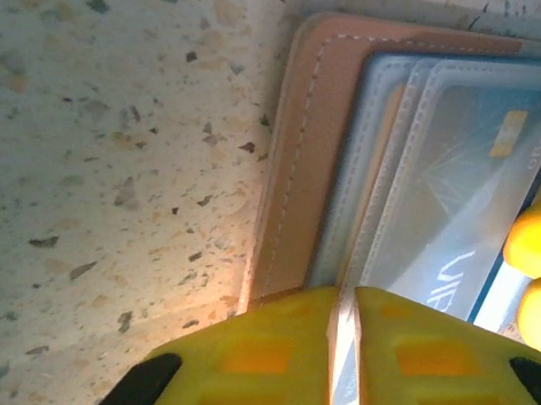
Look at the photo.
1. To put the credit card seen at x=464, y=181 dead centre, is aiming the camera a bit more to the left the correct fix?
No
2. To tow the credit card seen at x=464, y=181 further from the centre of the photo, which side of it should the rope be tied to, right or left?
Right
